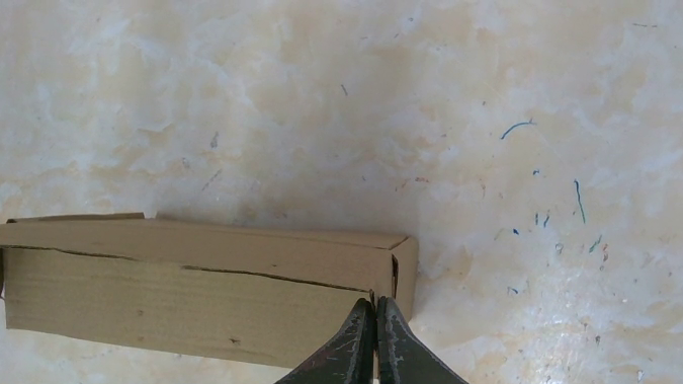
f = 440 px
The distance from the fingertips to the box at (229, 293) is 7.1 centimeters.
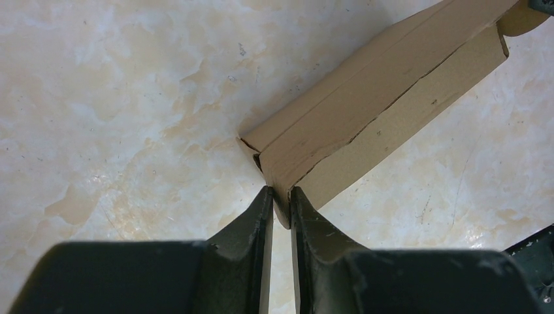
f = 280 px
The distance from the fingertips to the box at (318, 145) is 3.2 centimeters.
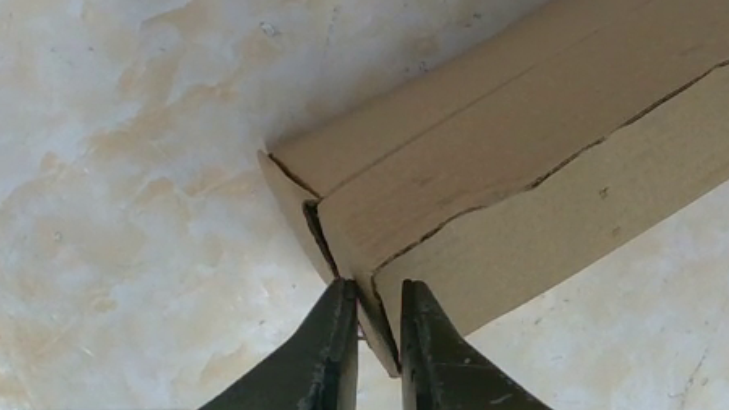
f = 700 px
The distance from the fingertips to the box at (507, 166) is 4.1 centimeters.
